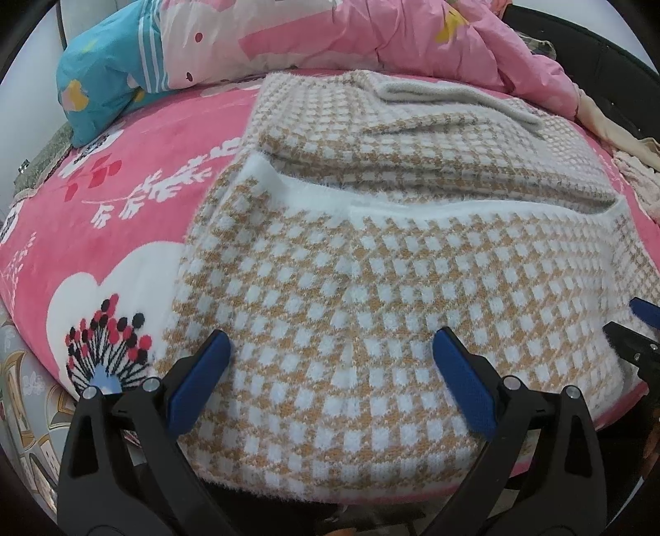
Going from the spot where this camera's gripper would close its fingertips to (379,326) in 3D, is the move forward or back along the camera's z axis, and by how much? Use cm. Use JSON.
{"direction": "back", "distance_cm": 2.6}

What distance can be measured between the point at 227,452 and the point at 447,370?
0.315 feet

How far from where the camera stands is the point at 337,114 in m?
0.170

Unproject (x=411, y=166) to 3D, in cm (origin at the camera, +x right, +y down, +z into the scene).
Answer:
(5.0, -6.0, 14.6)

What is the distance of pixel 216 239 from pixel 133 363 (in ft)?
0.301

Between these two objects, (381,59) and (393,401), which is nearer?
(393,401)

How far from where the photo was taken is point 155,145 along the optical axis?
24.2 cm

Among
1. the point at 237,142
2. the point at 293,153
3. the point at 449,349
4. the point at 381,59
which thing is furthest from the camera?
the point at 381,59

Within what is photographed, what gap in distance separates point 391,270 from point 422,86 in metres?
0.194

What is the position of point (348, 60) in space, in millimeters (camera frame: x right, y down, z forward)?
(30, -362, 350)

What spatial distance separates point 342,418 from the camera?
0.275ft

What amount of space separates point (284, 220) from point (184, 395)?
0.099m

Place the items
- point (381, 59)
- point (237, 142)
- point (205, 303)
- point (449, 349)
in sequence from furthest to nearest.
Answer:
point (381, 59)
point (237, 142)
point (205, 303)
point (449, 349)

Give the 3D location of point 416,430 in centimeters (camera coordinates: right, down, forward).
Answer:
(3.2, 6.4, 7.7)

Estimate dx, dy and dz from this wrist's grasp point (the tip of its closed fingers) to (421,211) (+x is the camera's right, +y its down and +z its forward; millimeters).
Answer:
(50, -63, 2)

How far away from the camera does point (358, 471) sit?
7.2 cm

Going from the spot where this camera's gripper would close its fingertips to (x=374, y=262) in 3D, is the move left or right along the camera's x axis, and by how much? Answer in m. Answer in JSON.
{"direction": "right", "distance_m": 0.020}

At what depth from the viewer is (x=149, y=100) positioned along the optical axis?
1.308 feet

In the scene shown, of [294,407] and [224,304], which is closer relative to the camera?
[294,407]

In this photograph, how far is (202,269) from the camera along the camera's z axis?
0.113 metres

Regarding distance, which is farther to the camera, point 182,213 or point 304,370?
point 182,213

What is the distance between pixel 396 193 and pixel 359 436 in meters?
0.136

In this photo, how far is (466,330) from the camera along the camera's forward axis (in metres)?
0.096

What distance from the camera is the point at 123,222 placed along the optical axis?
6.50 inches

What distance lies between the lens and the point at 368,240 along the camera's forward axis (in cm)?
12.5

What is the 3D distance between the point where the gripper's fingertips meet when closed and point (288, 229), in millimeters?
57

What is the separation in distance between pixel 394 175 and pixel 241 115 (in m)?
0.219
